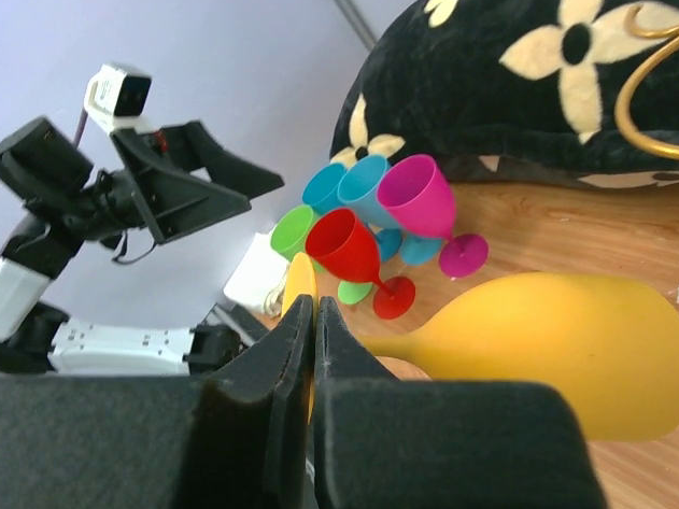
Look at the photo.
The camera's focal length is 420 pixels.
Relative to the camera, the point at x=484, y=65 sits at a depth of 0.48 metres.
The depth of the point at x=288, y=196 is 1.00 metres.
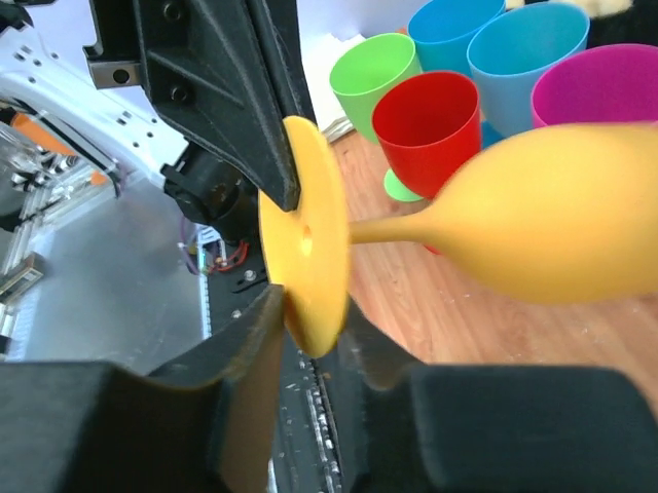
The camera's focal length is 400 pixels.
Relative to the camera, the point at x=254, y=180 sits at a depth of 0.14 metres.
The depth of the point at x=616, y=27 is 0.33 metres.
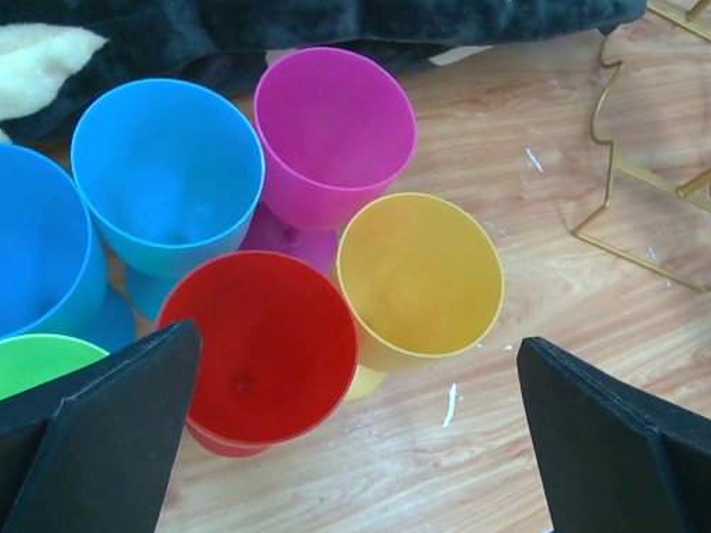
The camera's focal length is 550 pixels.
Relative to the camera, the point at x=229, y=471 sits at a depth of 0.36 metres.
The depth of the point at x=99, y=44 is 0.29 metres.
